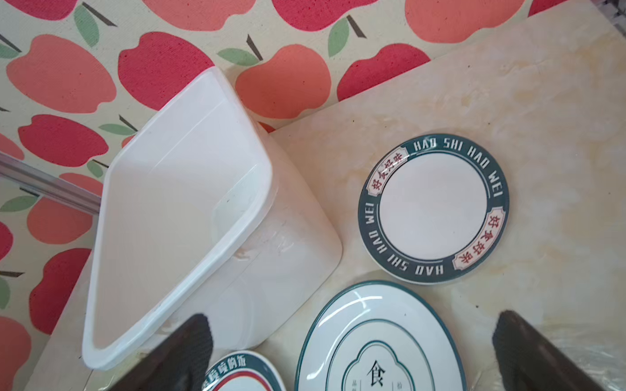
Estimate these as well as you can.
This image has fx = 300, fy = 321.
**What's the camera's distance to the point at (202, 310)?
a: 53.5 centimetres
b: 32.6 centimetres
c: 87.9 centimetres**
b

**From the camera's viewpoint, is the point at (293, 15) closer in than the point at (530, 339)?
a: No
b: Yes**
a

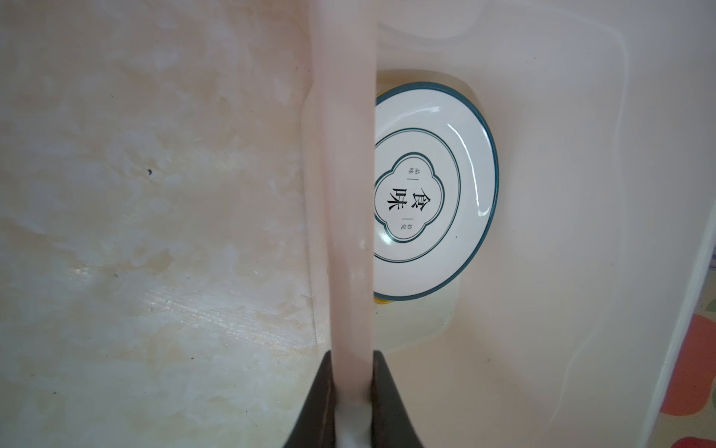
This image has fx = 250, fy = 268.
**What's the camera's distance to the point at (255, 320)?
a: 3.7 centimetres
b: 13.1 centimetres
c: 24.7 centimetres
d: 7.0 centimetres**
c

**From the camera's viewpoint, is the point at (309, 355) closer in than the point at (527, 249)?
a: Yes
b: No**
b

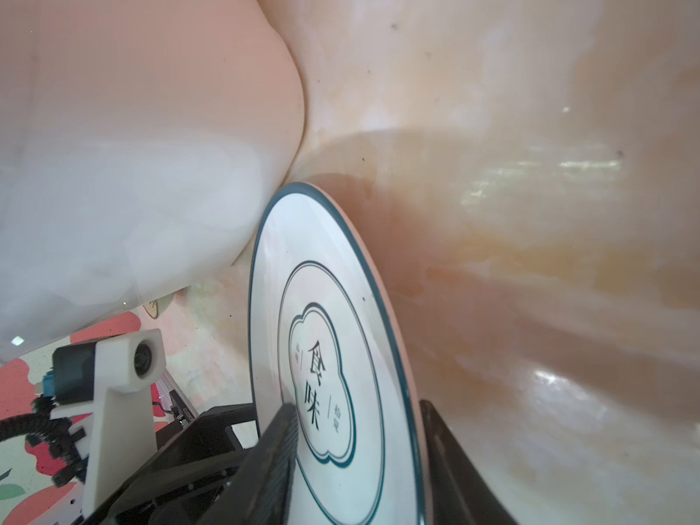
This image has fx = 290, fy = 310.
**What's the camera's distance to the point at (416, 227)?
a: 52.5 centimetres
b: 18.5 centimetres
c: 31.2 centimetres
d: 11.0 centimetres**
d

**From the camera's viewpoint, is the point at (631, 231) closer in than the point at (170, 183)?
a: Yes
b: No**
a

